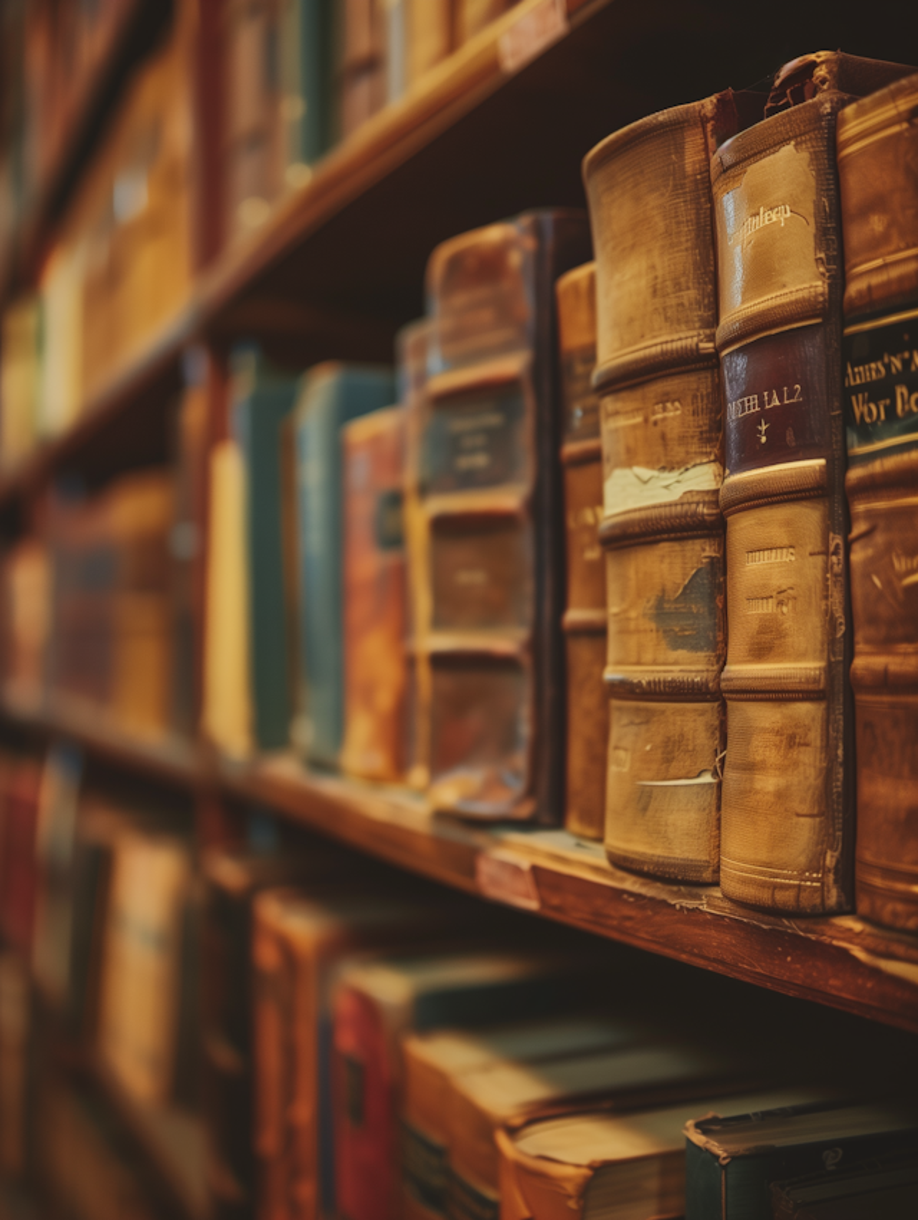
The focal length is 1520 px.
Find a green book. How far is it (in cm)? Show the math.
Location: (264, 534)
Edge pixels: (253, 345), (273, 747)
Size in the image = sqrt((273 - 253)**2 + (747 - 345)**2) = 402 px
Actual size ~ 23.0 cm
Depth = focal length * actual size / size in the image = 1520 * 23.0 / 402 = 87.0 cm
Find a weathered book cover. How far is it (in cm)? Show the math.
Location: (786, 517)
Edge pixels: (781, 115), (792, 907)
Size in the image = sqrt((792 - 781)**2 + (907 - 115)**2) = 792 px
Actual size ~ 23.7 cm
Depth = focal length * actual size / size in the image = 1520 * 23.7 / 792 = 45.5 cm
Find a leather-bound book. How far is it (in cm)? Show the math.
Location: (664, 482)
Edge pixels: (659, 115), (664, 873)
Size in the image = sqrt((664 - 659)**2 + (873 - 115)**2) = 758 px
Actual size ~ 24.9 cm
Depth = focal length * actual size / size in the image = 1520 * 24.9 / 758 = 49.9 cm
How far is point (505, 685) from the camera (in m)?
0.60
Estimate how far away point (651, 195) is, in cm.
50.3
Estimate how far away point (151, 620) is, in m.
1.14
